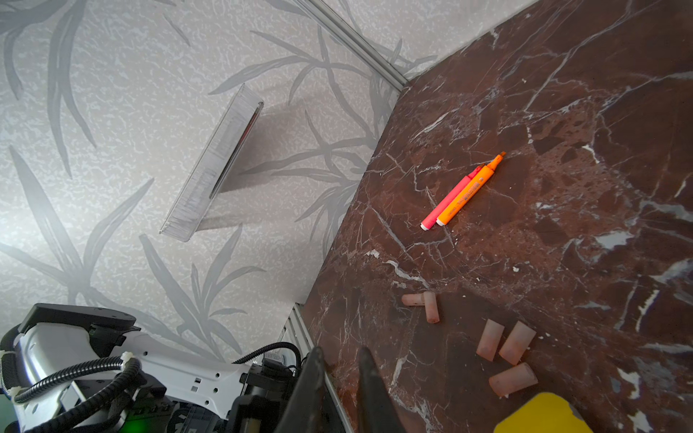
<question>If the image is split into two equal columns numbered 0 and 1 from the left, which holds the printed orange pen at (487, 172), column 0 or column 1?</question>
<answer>Column 1.</answer>
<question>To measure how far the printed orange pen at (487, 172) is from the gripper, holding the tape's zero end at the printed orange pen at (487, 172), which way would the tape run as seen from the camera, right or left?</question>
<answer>Left.</answer>
